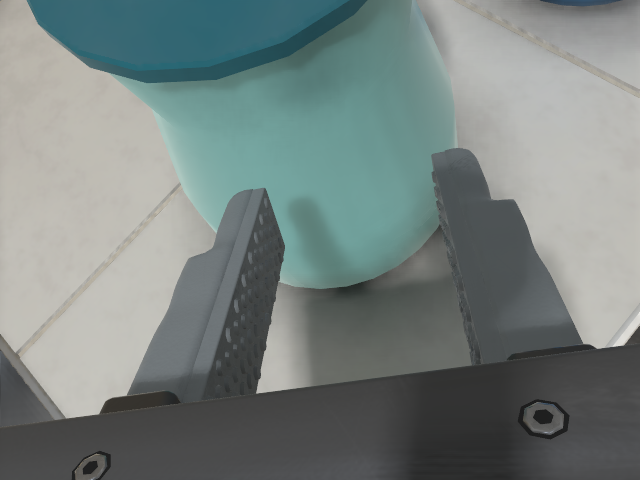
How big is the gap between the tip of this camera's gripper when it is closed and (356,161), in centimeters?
5.1

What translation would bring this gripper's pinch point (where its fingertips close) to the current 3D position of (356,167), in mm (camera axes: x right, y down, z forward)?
(4, -16, 50)

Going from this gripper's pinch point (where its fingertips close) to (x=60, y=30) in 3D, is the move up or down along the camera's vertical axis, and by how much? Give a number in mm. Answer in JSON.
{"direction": "up", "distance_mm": 44}

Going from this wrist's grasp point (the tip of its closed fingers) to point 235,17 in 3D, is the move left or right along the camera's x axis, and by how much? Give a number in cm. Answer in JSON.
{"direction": "left", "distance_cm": 2.9}

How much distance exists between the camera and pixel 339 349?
28.9cm

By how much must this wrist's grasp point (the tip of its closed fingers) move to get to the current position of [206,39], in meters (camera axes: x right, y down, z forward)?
(-0.036, -0.037, -0.018)

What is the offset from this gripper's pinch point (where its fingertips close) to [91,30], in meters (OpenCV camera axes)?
(-0.067, -0.043, -0.010)

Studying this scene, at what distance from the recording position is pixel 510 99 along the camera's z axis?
1.043ft

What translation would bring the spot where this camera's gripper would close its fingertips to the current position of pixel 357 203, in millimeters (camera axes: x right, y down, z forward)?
(5, -4, 65)

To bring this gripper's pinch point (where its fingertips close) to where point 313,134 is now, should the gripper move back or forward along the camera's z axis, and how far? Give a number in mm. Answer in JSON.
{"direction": "forward", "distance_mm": 31}

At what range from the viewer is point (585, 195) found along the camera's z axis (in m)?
0.291

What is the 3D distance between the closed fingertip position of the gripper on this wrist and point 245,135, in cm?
4.6

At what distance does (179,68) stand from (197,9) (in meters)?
0.016

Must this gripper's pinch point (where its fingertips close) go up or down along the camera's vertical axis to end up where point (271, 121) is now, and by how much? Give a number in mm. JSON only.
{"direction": "up", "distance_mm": 25}

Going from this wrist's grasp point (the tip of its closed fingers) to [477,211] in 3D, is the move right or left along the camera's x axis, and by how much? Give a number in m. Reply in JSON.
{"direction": "right", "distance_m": 0.022}

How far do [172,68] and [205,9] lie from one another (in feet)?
0.056

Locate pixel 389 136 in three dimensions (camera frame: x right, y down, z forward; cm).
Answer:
(2.5, -3.7, 20.2)

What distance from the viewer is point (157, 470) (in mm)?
63

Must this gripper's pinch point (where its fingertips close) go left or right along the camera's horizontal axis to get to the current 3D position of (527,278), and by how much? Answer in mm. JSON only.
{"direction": "right", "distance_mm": 25}

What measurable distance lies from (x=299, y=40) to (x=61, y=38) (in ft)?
0.205
